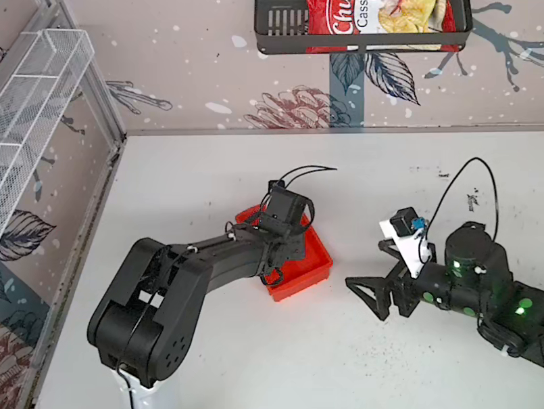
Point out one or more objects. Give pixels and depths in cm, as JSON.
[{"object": "white wire mesh shelf", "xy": [17, 118], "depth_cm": 82.6}]
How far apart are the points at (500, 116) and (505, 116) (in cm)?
1.2
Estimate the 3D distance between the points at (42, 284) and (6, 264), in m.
0.114
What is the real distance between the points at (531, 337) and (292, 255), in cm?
45.8
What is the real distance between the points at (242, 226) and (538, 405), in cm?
58.6
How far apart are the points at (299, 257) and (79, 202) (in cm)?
59.1
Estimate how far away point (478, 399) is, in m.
0.837
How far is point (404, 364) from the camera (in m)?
0.868
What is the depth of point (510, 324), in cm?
59.5
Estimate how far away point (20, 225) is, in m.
0.906
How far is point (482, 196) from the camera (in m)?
1.103
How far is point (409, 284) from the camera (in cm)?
68.2
